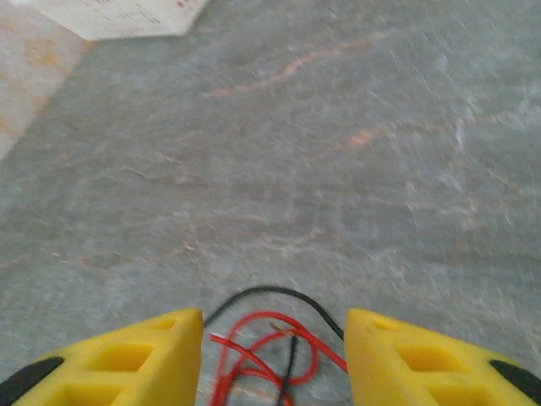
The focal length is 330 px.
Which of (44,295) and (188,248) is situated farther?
(44,295)

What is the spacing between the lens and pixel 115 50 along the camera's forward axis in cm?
50.8

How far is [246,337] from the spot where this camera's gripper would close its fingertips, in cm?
11.7

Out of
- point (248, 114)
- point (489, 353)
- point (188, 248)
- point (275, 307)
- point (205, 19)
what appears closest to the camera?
point (489, 353)

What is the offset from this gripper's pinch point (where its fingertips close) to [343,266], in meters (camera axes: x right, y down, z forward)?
(0.040, 0.003, 0.100)

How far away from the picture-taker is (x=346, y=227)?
20.4 cm

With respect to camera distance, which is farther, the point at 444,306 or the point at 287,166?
the point at 287,166

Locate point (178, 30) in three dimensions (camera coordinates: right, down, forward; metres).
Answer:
(-0.120, -0.214, 0.414)

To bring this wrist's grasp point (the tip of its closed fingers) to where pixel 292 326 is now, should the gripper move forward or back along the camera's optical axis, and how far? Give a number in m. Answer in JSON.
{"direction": "forward", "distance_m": 0.095}

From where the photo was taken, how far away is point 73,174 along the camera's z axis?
386 millimetres

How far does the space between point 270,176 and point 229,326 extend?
4.32 inches

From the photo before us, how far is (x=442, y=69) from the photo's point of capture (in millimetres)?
227

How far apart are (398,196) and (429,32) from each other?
0.14 metres

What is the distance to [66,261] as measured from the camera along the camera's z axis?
0.31m

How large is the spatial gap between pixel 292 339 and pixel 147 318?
0.12 metres

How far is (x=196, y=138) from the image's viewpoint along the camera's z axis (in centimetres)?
31.2

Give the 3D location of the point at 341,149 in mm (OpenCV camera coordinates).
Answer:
(48, -36, 233)

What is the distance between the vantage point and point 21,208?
0.40 meters

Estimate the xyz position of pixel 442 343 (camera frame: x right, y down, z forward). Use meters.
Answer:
(0.036, 0.031, 0.071)

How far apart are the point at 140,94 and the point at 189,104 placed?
9.9 cm

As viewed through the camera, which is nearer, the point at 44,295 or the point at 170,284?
the point at 170,284

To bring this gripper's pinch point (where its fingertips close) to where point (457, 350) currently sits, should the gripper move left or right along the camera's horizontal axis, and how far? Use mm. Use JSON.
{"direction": "right", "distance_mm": 38}

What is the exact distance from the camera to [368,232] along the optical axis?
19.6cm

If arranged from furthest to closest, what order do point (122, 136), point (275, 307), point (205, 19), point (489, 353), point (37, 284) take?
point (205, 19) > point (122, 136) > point (37, 284) > point (275, 307) > point (489, 353)

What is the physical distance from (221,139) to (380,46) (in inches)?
5.98

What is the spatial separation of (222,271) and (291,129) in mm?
121

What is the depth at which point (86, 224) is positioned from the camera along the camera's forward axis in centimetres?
32.7
